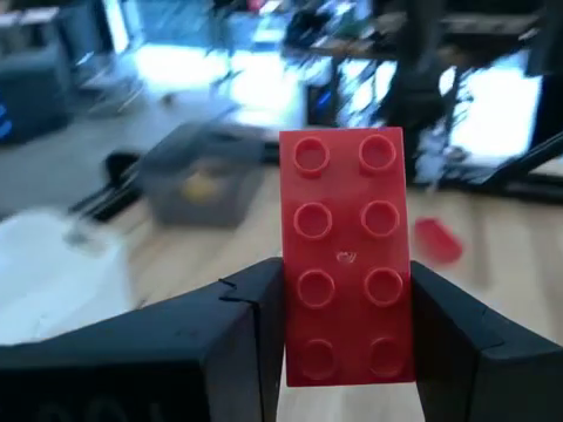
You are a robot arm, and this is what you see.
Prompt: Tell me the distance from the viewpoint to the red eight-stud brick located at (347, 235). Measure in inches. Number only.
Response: 3.7

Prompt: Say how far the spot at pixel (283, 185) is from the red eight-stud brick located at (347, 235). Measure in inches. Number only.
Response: 0.8

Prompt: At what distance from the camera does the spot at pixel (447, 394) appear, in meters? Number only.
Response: 0.070

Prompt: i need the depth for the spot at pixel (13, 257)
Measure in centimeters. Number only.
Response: 39.6

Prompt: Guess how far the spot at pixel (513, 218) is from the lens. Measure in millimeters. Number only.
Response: 509

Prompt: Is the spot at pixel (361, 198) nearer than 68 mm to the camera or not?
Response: no

